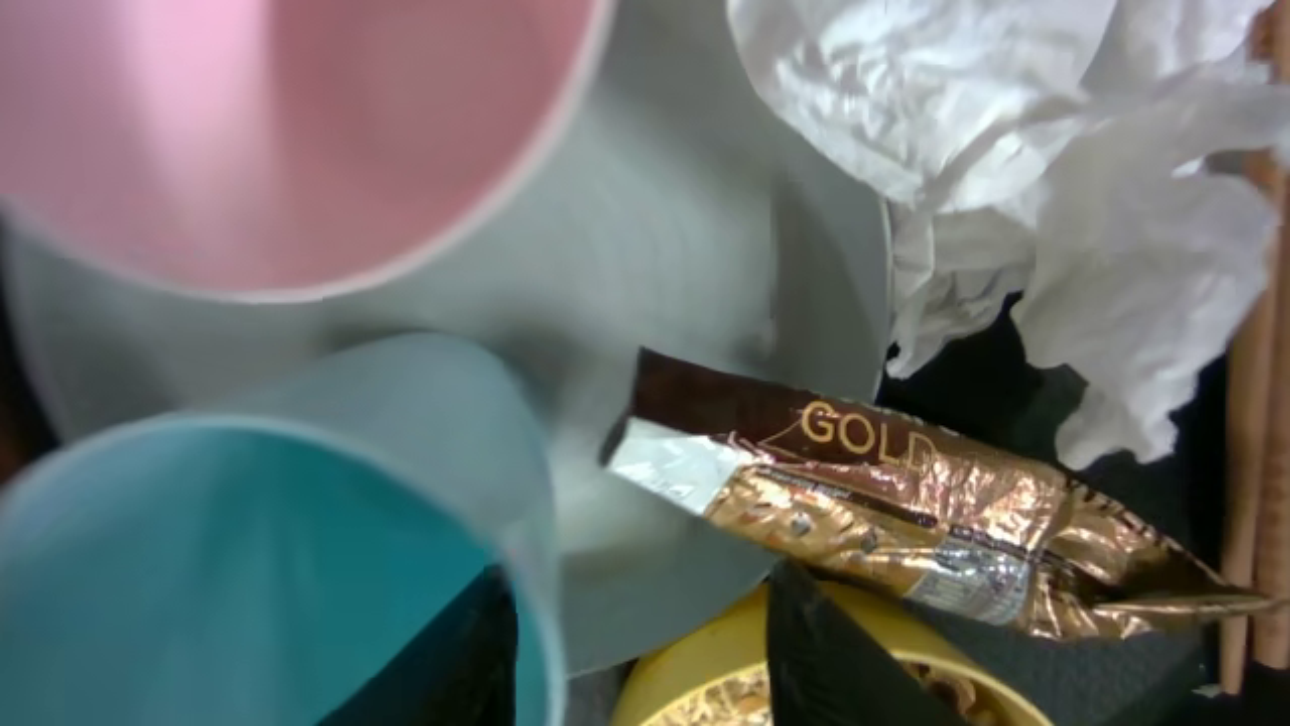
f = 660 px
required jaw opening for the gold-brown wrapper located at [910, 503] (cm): 4.0
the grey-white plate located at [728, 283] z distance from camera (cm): 15.8
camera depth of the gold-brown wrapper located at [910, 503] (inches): 5.5
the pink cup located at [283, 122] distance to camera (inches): 5.7
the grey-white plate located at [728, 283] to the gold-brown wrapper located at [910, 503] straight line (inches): 2.5
